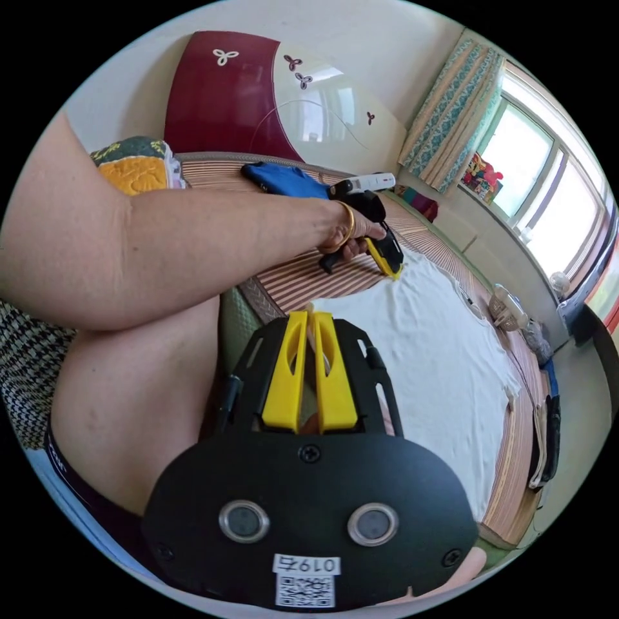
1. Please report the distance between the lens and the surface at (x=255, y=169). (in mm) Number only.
573
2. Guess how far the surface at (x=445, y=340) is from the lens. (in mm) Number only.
387
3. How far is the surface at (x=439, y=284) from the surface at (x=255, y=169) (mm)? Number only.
837
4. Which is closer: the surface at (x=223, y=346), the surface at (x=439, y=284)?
surface at (x=223, y=346)
